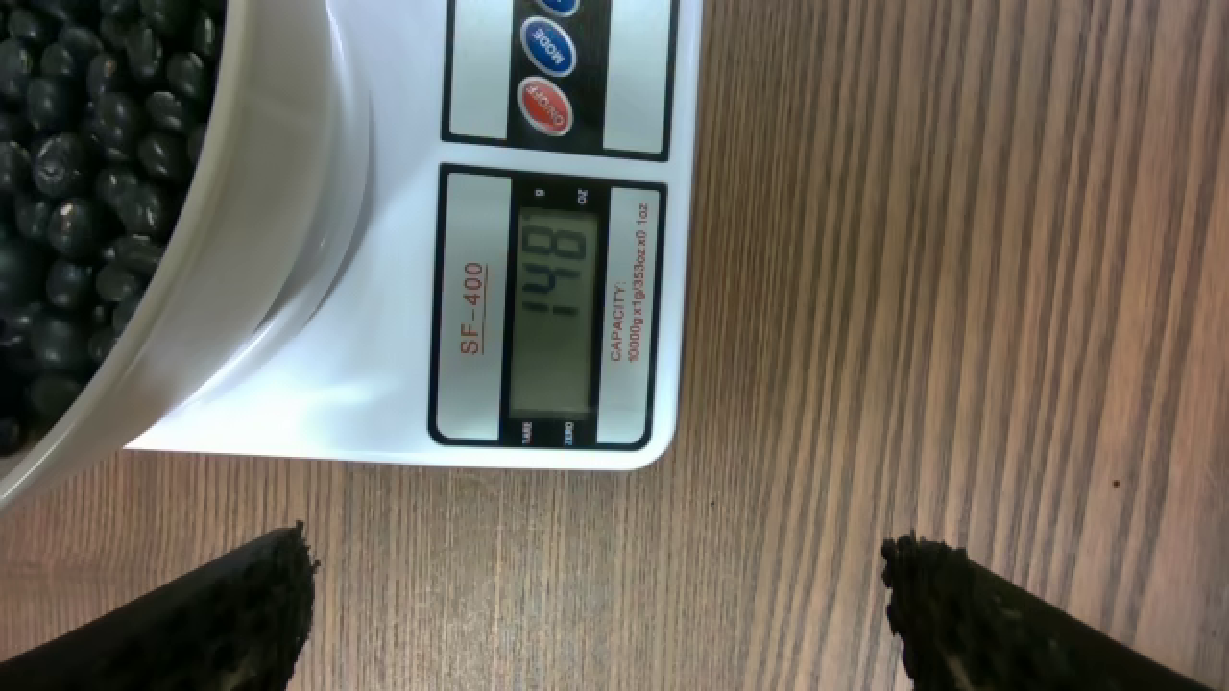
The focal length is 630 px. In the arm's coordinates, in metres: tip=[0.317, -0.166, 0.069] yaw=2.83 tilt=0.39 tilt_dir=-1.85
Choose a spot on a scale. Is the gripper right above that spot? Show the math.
Scale: pixel (557, 116)
Spot straight below the gripper: (616, 463)
Gap right in the picture ≈ -0.015 m
Gap up in the picture ≈ 0.086 m
Picture right, in the arm's axes = (cos(yaw), sin(yaw)) = (cos(2.83), sin(2.83)) = (-0.952, 0.307)
Picture up, in the arm's axes = (-sin(yaw), cos(yaw)) = (-0.307, -0.952)
Move = gap right × picture right + gap up × picture up = -0.015 × (-0.952, 0.307) + 0.086 × (-0.307, -0.952) = (-0.012, -0.086) m
New position = tip + move = (0.317, -0.166) + (-0.012, -0.086) = (0.305, -0.252) m
Length of the move = √((-0.012)² + (-0.086)²) = 0.087 m
Lined up (within 0.02 m)? 0.087 ≥ 0.02, so no
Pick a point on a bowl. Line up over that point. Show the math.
Bowl: pixel (250, 288)
Spot straight below the gripper: (616, 463)
Gap right in the picture ≈ -0.053 m
Gap up in the picture ≈ 0.042 m
Picture right, in the arm's axes = (cos(yaw), sin(yaw)) = (cos(2.83), sin(2.83)) = (-0.952, 0.307)
Picture up, in the arm's axes = (-sin(yaw), cos(yaw)) = (-0.307, -0.952)
Move = gap right × picture right + gap up × picture up = -0.053 × (-0.952, 0.307) + 0.042 × (-0.307, -0.952) = (0.038, -0.056) m
New position = tip + move = (0.317, -0.166) + (0.038, -0.056) = (0.355, -0.222) m
Length of the move = √(0.038² + (-0.056)²) = 0.068 m
Already lined up (within 0.02 m)? 0.068 ≥ 0.02, so no
